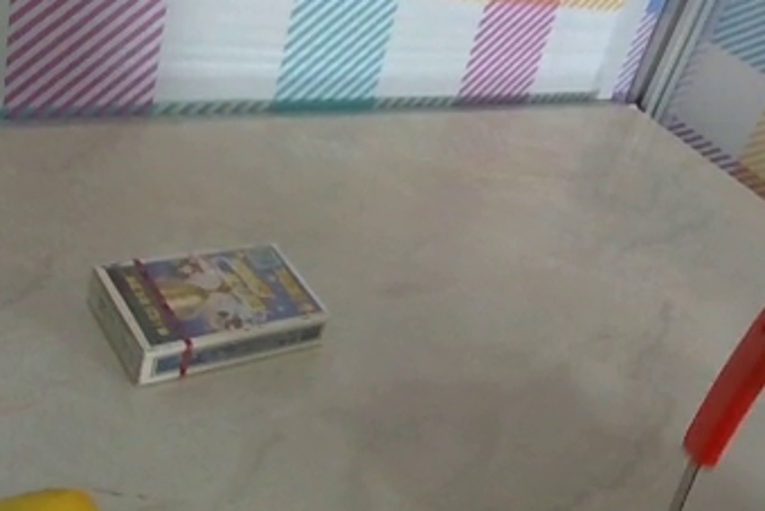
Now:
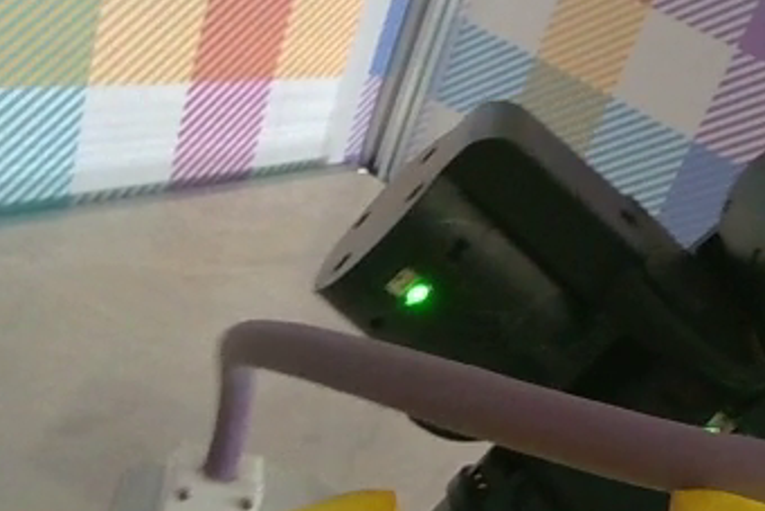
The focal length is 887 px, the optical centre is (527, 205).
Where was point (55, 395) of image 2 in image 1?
[375, 261]
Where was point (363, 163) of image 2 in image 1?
[631, 99]
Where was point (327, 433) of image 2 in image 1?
[616, 333]
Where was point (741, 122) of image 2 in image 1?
out of view
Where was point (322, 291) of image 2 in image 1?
moved
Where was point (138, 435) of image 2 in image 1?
[448, 307]
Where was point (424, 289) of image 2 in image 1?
moved
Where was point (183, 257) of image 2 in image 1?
[476, 161]
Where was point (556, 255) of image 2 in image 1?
moved
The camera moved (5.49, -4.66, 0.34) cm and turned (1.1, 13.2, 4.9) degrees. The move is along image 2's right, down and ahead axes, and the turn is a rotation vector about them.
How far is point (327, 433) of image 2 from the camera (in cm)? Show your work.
Same point in image 1: (616, 333)
Lens distortion: small
Corrected for the turn = (616, 333) rotated by (-1.1, -13.2, -4.9) degrees = (422, 351)
Disparity in x = 422 - 327 = 95 px
Pixels from centre = 422 - 527 = -105 px
Depth = (focal length * move right - pixels from centre * move ahead) / disparity = (887 * 5.49 - (-105) * 0.34) / 95 = (4869.63 - (-35.7)) / 95 = 4905.33 / 95 = 51.6 cm
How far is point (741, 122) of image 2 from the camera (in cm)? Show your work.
Same point in image 1: out of view, so can't triangulate
Estimated depth: about 75.7 cm
